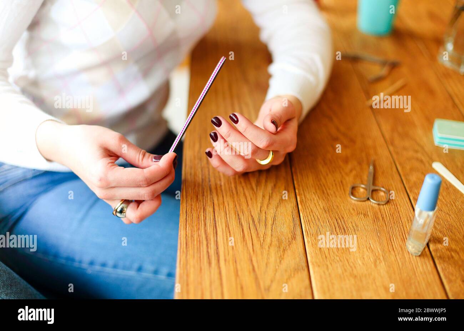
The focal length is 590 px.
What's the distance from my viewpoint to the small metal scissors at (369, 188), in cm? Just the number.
67.9
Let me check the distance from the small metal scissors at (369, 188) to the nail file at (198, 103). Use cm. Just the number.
21.8
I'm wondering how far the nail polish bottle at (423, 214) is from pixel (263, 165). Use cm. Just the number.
19.5
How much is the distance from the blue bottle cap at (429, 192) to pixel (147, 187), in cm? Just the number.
29.4
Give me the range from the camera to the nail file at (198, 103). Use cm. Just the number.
66.6
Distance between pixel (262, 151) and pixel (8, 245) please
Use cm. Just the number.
33.3
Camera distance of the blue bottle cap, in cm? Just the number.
57.0
